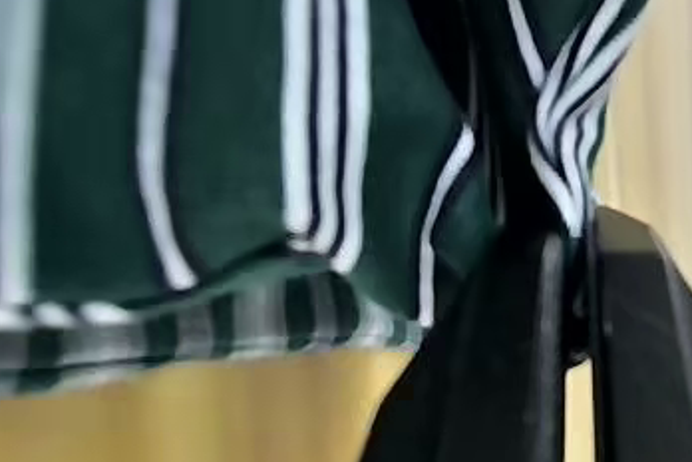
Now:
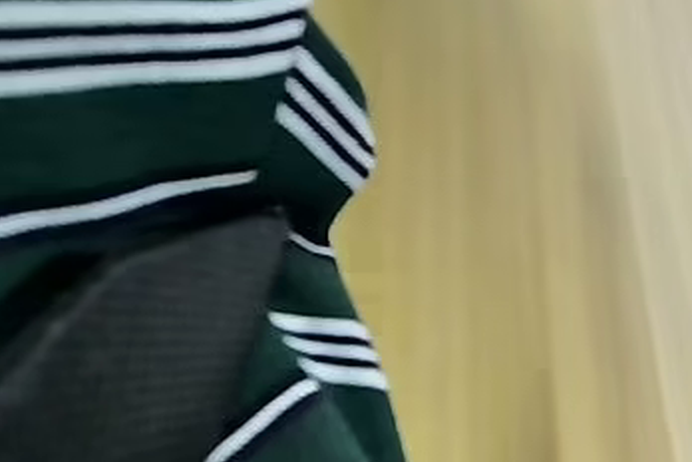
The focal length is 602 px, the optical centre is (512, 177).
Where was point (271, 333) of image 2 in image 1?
on the gripper
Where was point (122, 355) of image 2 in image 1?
on the gripper
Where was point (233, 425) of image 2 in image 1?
on the gripper
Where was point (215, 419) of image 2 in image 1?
on the gripper
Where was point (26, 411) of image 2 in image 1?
on the gripper
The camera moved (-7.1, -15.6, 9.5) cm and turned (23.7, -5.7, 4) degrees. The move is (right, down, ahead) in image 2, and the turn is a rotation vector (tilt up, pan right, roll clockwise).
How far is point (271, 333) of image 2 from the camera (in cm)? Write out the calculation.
Same point in image 1: it moves with the camera, so can't triangulate
Depth by eye ~ 9.5 cm
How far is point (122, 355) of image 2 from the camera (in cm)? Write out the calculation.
Same point in image 1: it moves with the camera, so can't triangulate
Depth by eye ~ 6.3 cm
